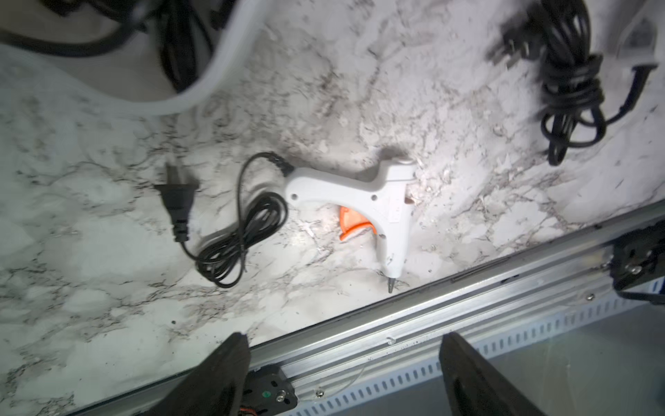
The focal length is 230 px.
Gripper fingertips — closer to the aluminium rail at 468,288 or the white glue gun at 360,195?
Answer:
the white glue gun
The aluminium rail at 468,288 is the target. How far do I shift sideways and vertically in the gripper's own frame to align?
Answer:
right 14.0 cm, down 9.7 cm
